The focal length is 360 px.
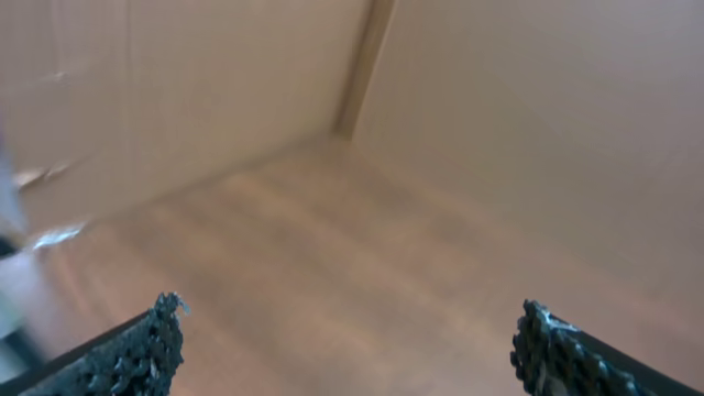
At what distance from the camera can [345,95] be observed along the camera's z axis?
102.3 cm

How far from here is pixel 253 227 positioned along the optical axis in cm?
62.7

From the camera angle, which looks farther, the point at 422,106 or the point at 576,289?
the point at 422,106

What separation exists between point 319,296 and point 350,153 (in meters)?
0.490

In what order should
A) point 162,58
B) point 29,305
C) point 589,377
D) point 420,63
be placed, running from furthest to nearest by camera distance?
1. point 420,63
2. point 162,58
3. point 29,305
4. point 589,377

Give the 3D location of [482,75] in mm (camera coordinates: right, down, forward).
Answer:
(297, -283, 818)

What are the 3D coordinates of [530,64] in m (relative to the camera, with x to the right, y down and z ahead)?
(0.381, -0.287, 0.760)

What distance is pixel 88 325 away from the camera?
1.387 feet

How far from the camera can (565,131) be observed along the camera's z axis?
30.22 inches

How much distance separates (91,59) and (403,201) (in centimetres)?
60.7

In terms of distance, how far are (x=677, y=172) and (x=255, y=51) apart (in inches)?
33.44

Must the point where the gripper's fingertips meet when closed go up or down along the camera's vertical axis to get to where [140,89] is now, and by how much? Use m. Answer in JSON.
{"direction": "up", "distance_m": 0.192}

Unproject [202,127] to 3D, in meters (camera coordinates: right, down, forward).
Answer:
(-0.273, -0.130, 0.649)

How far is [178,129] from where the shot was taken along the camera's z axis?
1.989 feet

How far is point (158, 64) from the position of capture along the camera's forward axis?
0.522 metres

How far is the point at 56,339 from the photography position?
402 millimetres

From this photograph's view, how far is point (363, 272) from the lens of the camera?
60.5cm

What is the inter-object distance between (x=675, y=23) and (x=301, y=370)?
0.840 metres

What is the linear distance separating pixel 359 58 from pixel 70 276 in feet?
2.600

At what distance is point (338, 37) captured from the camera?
2.872ft

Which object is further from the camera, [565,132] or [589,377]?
[565,132]

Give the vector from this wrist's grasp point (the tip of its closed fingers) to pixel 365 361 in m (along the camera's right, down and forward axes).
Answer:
(0.018, 0.182, 0.377)

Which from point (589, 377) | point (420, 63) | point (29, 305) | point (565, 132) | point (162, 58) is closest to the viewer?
point (589, 377)

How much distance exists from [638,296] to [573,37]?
0.553m

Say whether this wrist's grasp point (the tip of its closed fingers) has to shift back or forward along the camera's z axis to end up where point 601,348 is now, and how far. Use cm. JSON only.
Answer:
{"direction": "back", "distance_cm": 2.6}

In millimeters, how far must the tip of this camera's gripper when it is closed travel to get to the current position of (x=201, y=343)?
417
